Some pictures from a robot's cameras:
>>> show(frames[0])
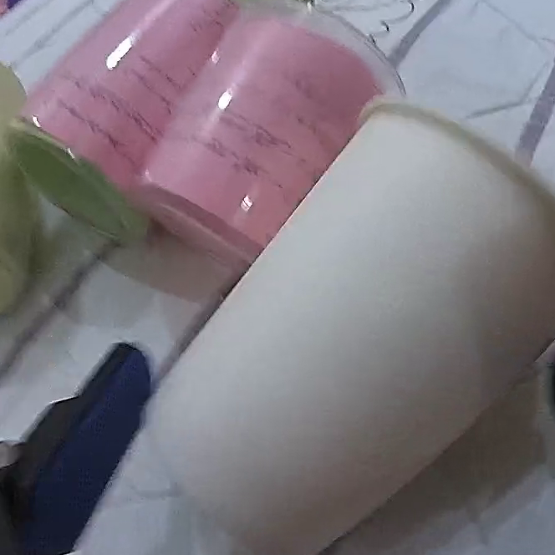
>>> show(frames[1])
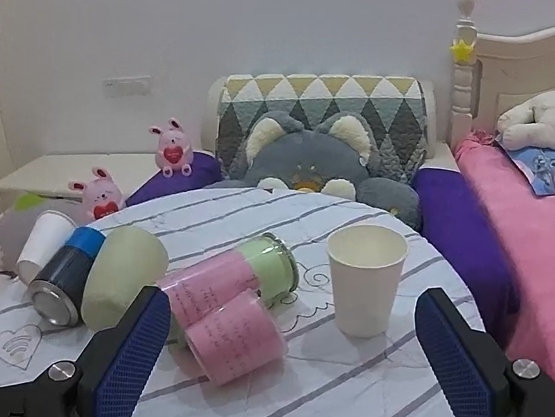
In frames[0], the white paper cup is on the right.
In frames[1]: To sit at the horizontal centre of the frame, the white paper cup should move left.
